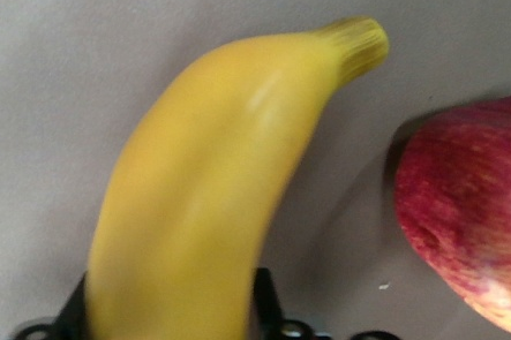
- jaw alignment to the apple near [483, 175] (centimetres; use signs: + is right and up): [8, 5]
- the banana near [204, 170] vert. offset from the gripper's centerline, wrist cam (centimetres; positive means up): 5
- the banana near [204, 170] offset from gripper (L/R) (centimetres; positive means right): 1
